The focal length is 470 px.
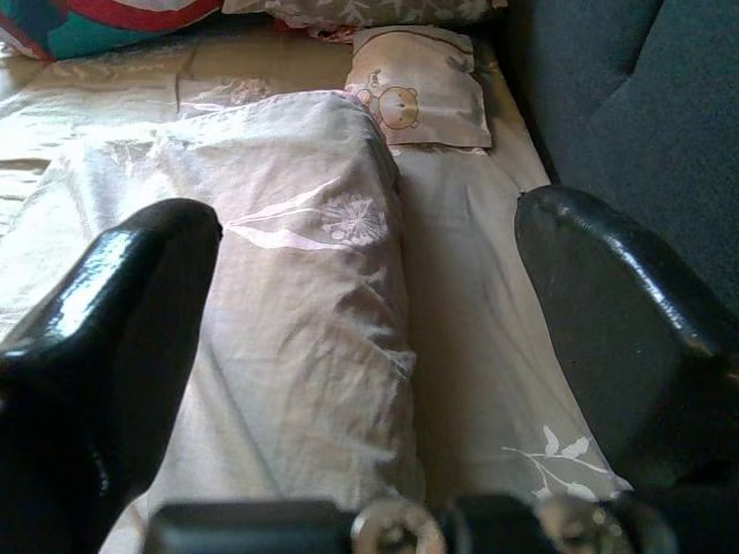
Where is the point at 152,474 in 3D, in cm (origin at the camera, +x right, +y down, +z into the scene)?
(-3.6, 3.3, 7.5)

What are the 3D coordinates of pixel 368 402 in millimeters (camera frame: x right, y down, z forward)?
(-1, 78, 277)

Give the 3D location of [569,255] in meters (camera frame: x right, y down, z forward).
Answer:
(0.034, -0.003, 0.078)

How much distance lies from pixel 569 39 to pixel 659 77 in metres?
0.185

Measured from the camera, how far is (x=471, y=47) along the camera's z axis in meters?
0.744

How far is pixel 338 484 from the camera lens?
24.0 cm

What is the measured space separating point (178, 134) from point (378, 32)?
408mm

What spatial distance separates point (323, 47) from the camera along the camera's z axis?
2.623 feet

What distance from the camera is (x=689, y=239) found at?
300 millimetres

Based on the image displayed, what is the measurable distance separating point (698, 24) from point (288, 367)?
33.7cm

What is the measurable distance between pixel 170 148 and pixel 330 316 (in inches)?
11.01

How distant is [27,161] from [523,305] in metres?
0.716

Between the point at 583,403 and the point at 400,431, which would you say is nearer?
the point at 583,403

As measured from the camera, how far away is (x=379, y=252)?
36.9 centimetres

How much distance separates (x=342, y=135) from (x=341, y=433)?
0.283 metres

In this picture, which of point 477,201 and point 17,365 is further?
point 477,201

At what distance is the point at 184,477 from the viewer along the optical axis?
246mm

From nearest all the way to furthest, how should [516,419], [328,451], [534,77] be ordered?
[328,451], [516,419], [534,77]

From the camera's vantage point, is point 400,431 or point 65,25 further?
point 65,25

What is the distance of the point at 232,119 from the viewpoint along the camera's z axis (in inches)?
19.66

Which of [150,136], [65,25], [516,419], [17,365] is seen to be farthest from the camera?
[65,25]

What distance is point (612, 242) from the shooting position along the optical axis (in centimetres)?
6.8

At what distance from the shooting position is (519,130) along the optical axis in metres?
0.647
